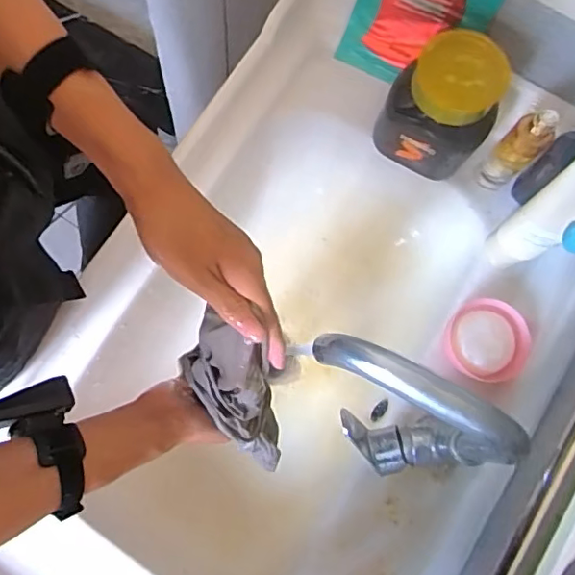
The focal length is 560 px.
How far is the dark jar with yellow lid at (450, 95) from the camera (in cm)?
60.8
